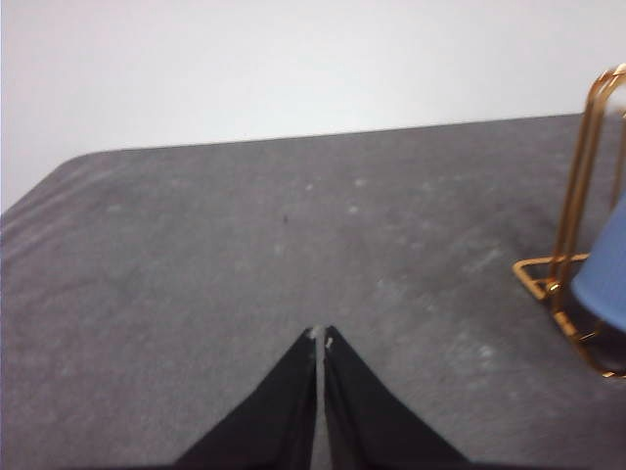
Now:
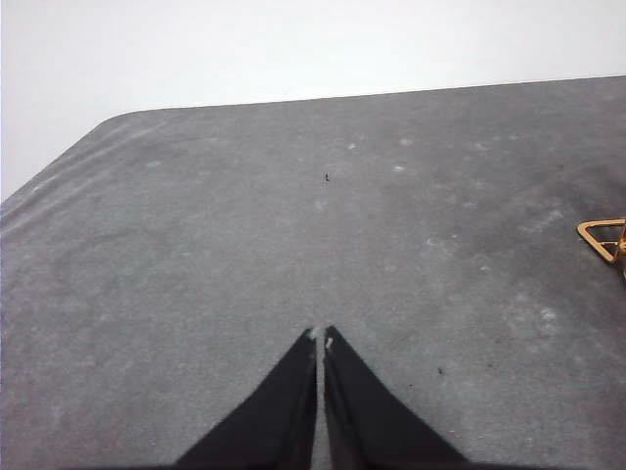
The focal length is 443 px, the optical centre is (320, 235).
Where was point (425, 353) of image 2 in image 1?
hidden
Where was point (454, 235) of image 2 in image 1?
[403, 276]
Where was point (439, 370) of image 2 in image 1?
hidden
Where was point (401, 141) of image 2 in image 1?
[355, 182]
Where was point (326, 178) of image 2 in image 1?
[285, 221]
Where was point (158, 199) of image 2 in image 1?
[119, 245]
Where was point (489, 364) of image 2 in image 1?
[433, 403]
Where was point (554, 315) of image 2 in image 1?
[491, 353]
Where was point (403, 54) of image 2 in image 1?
[356, 97]
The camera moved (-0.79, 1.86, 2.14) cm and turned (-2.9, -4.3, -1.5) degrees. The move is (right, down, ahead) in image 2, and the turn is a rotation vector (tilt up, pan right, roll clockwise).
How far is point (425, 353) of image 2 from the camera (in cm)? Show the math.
Same point in image 1: hidden, so can't triangulate
Estimated depth ≈ 26.1 cm
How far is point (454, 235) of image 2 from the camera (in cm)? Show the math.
Same point in image 1: (403, 276)
Lens distortion: small
Corrected for the turn = (403, 276) rotated by (2.9, 4.3, 1.5) degrees = (437, 257)
Disparity in y = 257 − 235 = 22 px
Pixels from centre = 257 − 235 = 22 px
Depth = (focal length × move down − pixels from centre × move ahead) / disparity = (443 × 1.86 − 22 × 2.14) / 22 = (823.98 − 47.08) / 22 = 776.9 / 22 = 35.3 cm
